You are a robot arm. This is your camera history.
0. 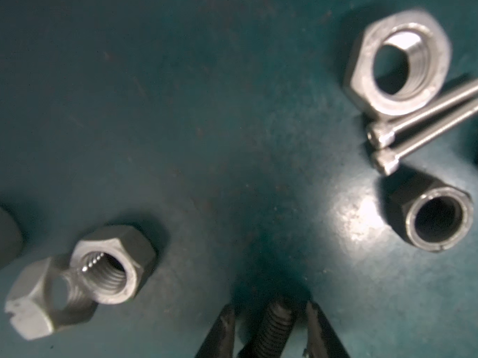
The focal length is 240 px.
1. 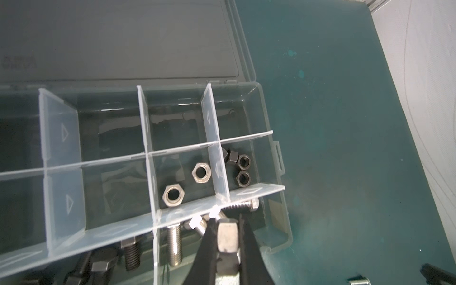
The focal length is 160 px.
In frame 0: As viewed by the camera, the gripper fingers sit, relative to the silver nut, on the right.
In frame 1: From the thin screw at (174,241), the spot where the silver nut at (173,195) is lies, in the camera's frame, 1 cm to the left, 4 cm up and 2 cm forward.
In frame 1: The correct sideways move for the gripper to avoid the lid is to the right.
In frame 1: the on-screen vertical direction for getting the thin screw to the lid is up
